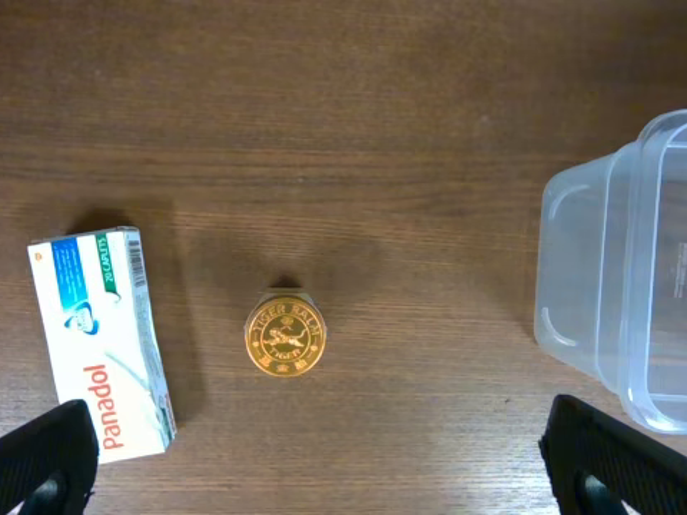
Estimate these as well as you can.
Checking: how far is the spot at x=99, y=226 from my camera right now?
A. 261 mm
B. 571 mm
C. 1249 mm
A
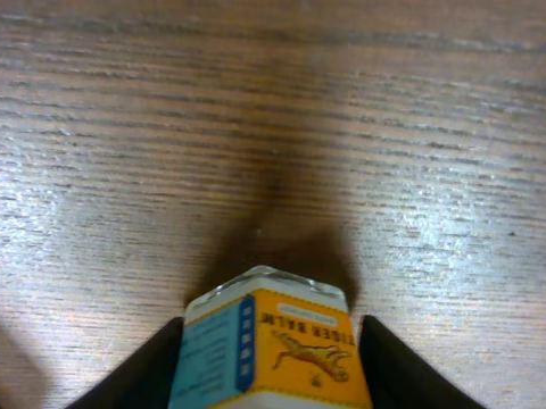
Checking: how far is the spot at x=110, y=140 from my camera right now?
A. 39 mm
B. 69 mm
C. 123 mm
B
